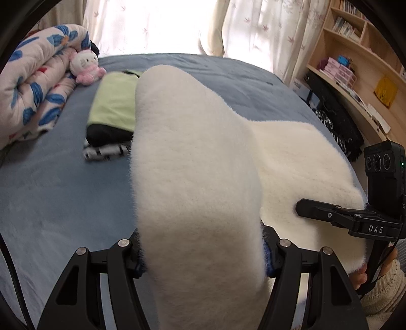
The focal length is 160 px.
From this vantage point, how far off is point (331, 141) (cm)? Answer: 62.1 cm.
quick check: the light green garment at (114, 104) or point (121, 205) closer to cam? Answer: Point (121, 205).
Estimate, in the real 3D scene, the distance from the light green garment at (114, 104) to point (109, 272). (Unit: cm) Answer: 39.5 cm.
